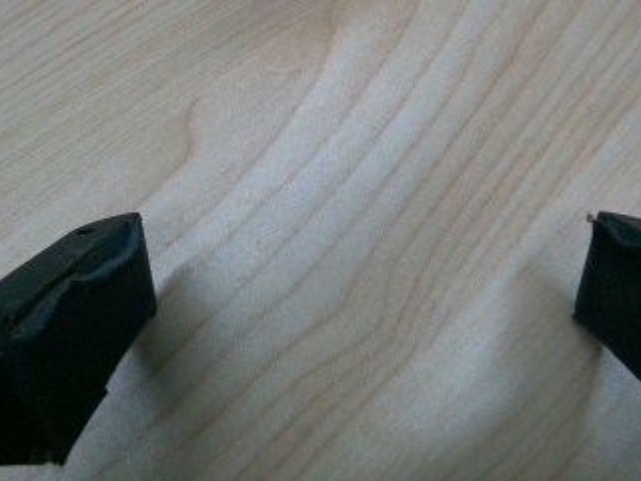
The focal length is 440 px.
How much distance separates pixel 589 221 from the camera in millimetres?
100

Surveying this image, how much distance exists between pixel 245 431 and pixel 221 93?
0.084 metres

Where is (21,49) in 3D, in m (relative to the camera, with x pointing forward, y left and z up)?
(0.125, 0.085, 0.054)

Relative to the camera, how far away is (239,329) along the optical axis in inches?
3.67

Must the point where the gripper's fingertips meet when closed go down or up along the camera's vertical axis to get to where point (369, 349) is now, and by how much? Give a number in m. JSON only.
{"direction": "down", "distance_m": 0.021}

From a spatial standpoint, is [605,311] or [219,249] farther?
[219,249]

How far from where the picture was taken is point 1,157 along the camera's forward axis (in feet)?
0.362

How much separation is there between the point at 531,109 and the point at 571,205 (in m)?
0.029

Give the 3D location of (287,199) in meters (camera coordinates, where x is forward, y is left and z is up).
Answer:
(0.105, 0.008, 0.010)

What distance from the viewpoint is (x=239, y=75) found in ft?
0.395

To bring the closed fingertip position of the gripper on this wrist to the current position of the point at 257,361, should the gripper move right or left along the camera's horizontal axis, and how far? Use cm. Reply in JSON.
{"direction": "left", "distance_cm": 2.7}

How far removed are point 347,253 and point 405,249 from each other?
1.3 cm

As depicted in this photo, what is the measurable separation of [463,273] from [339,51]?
72 millimetres

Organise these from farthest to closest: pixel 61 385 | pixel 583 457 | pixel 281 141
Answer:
pixel 281 141 → pixel 583 457 → pixel 61 385

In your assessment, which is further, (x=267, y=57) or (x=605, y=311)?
(x=267, y=57)

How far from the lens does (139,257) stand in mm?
80

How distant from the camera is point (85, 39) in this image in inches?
4.98

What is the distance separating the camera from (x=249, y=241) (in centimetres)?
10.1

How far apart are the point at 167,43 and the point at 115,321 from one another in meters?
0.088

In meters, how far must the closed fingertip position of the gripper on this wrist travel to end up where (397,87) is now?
0.045

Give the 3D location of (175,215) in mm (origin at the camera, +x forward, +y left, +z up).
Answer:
(103, 34, 6)

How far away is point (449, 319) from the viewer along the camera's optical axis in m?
0.093

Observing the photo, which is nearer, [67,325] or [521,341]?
[67,325]

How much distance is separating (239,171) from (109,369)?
0.178ft

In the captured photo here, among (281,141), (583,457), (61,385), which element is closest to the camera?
(61,385)

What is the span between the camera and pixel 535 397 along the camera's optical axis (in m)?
0.087

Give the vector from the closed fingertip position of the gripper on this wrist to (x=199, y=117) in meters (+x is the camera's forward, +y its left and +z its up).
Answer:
(0.003, 0.045, 0.034)
